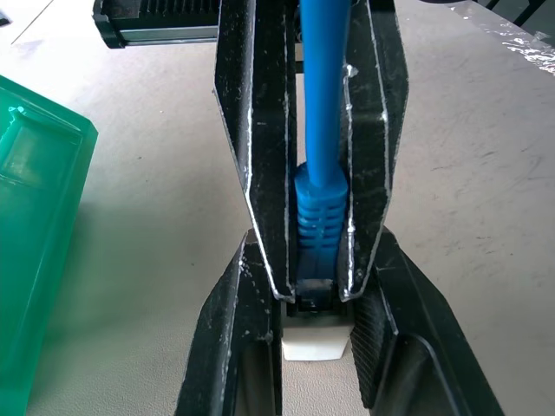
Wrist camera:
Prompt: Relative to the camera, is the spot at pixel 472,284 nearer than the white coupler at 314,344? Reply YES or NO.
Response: NO

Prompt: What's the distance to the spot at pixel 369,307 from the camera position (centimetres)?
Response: 6.7 centimetres

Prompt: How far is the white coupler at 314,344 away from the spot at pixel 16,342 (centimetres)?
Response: 7.9 centimetres

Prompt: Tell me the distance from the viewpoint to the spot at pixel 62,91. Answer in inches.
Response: 9.0 inches

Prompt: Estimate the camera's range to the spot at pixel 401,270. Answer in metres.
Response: 0.068 metres

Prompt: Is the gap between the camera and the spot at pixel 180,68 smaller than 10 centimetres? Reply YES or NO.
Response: NO

